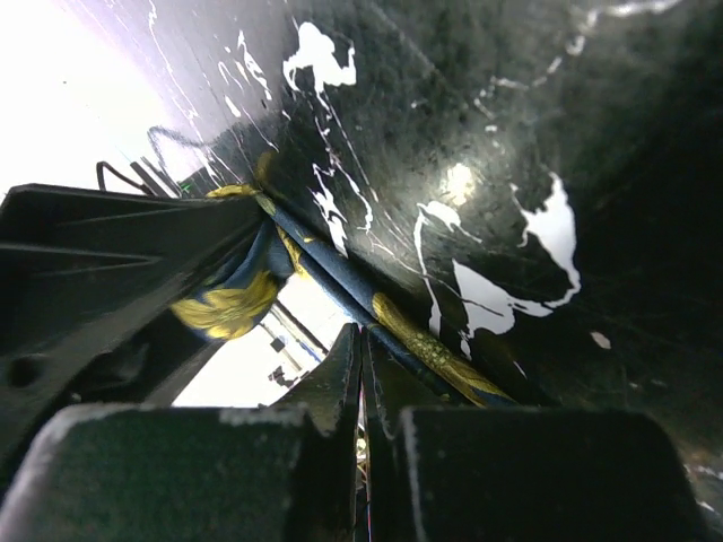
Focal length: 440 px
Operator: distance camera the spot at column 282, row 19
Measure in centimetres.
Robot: Depth: 6.5 cm.
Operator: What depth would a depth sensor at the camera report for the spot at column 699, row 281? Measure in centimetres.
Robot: I'd say 4.1 cm.
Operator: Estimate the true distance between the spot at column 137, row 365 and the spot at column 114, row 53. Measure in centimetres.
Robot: Estimated: 12.9 cm.
